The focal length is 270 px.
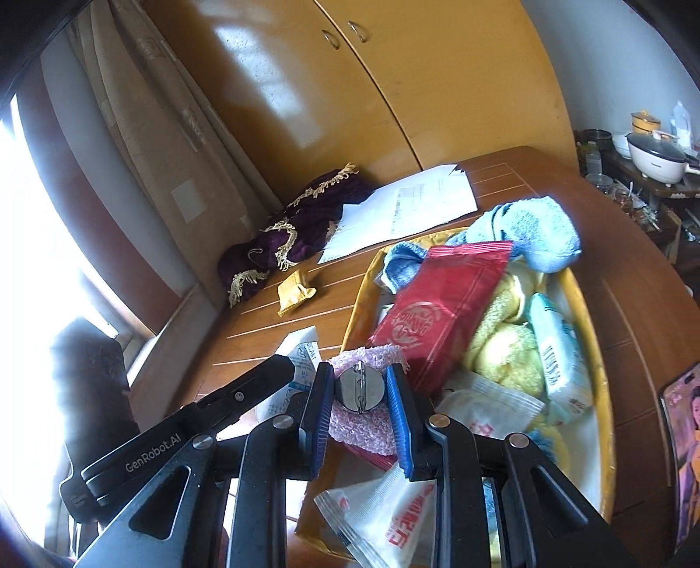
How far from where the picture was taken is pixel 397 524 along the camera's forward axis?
0.310 feet

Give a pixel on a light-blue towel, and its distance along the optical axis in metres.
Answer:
[538,236], 0.171 metres

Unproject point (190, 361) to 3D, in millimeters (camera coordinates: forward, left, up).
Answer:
(484, 353, -130)

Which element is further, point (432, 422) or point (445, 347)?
point (445, 347)

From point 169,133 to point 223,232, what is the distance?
0.296 meters

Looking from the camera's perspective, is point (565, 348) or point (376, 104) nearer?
point (565, 348)

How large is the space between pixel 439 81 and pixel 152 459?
69.4 cm

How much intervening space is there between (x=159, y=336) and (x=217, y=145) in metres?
0.508

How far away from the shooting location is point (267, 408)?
0.459 feet

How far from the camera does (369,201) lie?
23.37 inches

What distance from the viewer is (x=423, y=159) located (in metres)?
0.568

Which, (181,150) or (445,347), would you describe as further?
(181,150)

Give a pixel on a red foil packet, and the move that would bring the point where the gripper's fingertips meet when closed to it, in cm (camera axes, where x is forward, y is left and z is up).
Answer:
[437,315], offset (3.6, -5.0, 2.7)

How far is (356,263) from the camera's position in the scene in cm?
41.5

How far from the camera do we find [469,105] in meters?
0.445

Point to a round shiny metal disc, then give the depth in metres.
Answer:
[358, 389], 0.116 metres

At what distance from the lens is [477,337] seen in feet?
0.508

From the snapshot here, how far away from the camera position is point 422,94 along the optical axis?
451 mm

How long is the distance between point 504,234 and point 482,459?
18.7cm

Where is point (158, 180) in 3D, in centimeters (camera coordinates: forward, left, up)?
(41.1, 41.9, 25.3)
